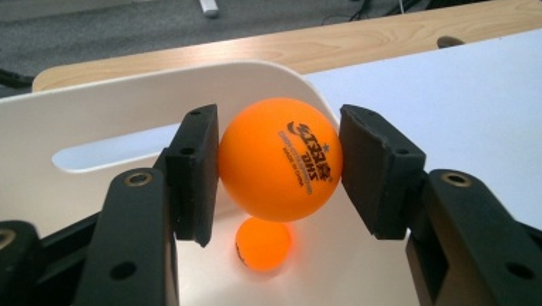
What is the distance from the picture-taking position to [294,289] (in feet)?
0.755

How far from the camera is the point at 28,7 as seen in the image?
4.255 ft

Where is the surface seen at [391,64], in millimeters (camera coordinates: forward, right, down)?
(388, 150, -111)

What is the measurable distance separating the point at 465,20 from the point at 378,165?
1.799ft

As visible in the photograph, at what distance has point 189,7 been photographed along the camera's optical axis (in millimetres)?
1440

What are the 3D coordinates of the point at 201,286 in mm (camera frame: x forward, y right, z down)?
(228, -53, 102)

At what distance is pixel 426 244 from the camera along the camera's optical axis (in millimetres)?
80

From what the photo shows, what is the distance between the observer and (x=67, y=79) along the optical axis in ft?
1.101

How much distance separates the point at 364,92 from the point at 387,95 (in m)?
0.027

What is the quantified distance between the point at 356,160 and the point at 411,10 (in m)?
1.765

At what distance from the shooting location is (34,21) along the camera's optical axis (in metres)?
1.255

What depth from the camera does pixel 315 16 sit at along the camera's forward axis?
61.20 inches

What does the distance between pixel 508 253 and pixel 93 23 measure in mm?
1595

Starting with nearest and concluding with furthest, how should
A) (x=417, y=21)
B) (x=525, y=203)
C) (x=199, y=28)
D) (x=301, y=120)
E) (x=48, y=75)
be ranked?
(x=301, y=120), (x=525, y=203), (x=48, y=75), (x=417, y=21), (x=199, y=28)

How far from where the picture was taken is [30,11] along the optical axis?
4.213 ft

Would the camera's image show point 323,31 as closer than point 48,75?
No

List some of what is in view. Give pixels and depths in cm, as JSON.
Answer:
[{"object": "orange ball", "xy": [281, 169], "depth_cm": 9.9}]

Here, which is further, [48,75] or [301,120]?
[48,75]
